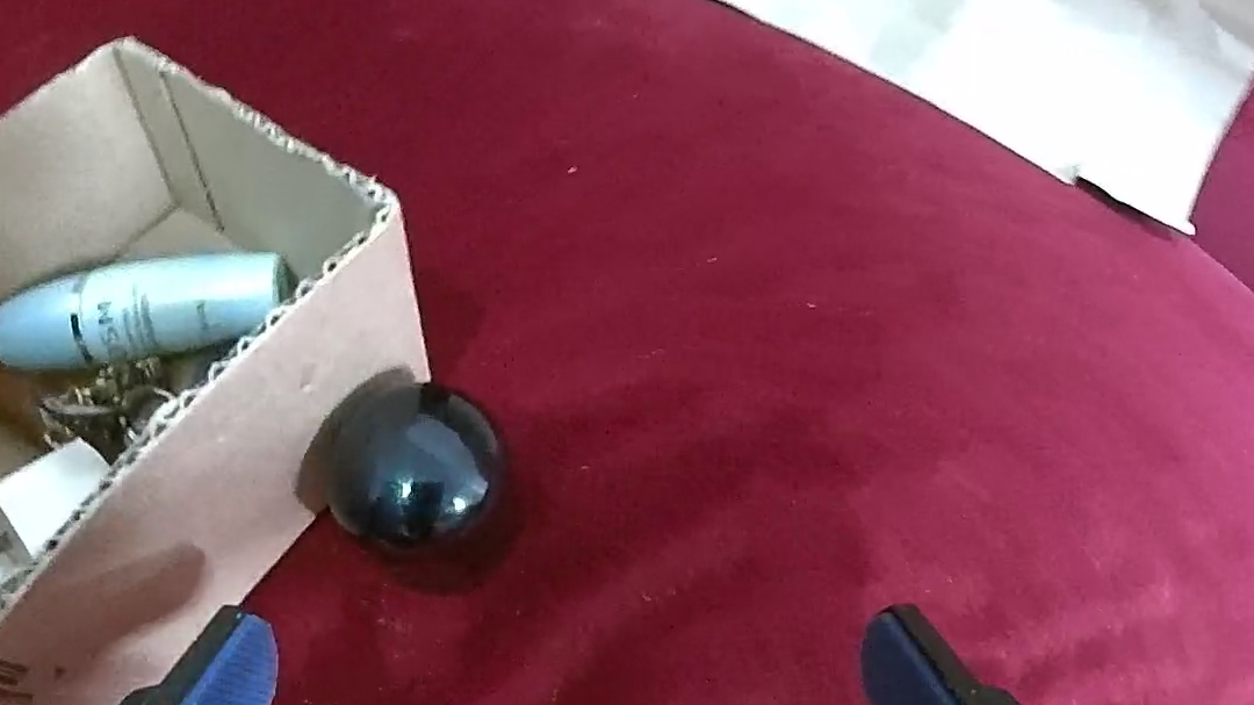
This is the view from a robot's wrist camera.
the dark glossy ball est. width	3.4 cm
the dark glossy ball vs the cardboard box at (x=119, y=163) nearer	The dark glossy ball
